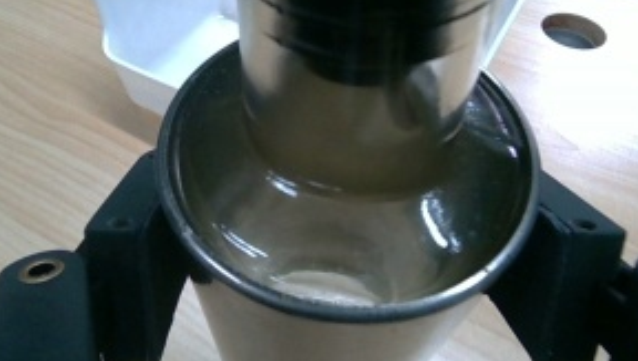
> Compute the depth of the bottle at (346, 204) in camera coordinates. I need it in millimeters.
79 millimeters
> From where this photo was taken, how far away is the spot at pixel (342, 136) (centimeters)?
6.9 centimeters
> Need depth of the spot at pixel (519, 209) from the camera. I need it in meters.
0.076 meters
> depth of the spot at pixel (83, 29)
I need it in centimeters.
38.6 centimeters
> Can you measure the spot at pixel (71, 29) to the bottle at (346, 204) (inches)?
15.6 inches
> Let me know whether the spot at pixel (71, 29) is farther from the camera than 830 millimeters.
No
